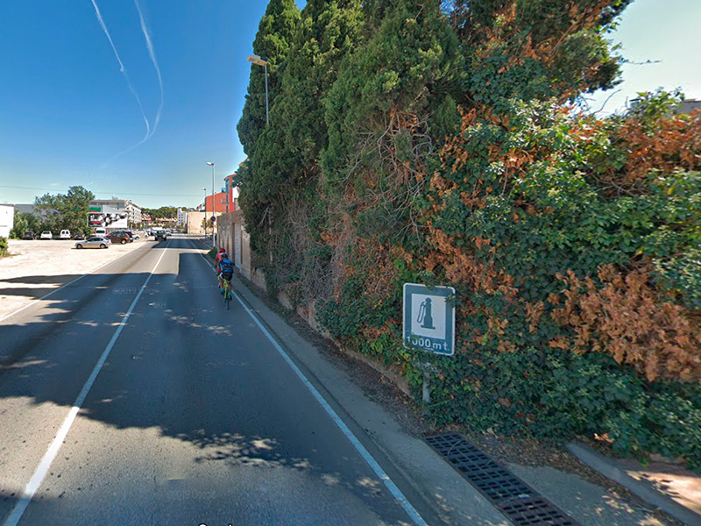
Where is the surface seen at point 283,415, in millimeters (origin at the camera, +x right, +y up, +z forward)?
(-887, -2013, 4699)

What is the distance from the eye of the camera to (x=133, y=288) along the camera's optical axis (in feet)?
48.5

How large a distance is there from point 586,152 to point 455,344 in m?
2.48

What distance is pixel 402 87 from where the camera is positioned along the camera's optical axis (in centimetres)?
486

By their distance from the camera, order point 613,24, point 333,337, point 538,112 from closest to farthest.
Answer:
point 538,112
point 613,24
point 333,337

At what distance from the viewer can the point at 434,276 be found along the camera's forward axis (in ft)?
14.8

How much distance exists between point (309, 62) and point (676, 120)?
839cm

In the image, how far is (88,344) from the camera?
736 centimetres

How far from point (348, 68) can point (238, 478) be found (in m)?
6.01

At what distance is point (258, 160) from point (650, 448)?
40.5 feet

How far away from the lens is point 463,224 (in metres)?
4.03

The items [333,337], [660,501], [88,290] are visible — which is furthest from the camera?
[88,290]

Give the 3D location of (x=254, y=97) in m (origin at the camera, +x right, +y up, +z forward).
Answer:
(-4.20, 7.23, 15.54)

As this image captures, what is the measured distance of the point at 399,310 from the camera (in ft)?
17.4

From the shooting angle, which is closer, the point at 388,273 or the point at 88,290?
the point at 388,273

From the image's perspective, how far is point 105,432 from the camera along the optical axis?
4168 mm

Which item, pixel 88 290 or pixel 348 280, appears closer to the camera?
pixel 348 280

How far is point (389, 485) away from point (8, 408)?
5012 mm

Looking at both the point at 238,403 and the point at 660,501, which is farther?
the point at 238,403

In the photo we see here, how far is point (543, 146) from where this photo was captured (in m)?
3.73

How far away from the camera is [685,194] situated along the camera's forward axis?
9.45ft

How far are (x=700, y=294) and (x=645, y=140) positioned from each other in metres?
1.58

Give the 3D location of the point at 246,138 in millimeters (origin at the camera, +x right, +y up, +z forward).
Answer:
(-4964, 5927, 16969)
